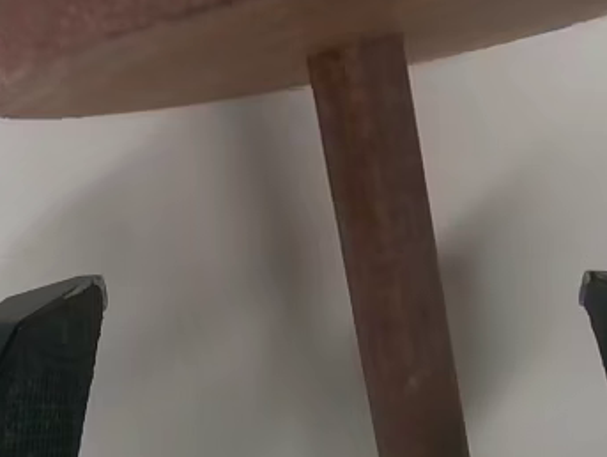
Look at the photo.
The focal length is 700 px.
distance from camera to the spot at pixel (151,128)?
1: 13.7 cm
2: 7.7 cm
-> 1
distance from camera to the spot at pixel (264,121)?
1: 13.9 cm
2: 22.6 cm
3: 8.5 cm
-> 1
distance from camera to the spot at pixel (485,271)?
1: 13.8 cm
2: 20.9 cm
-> 1
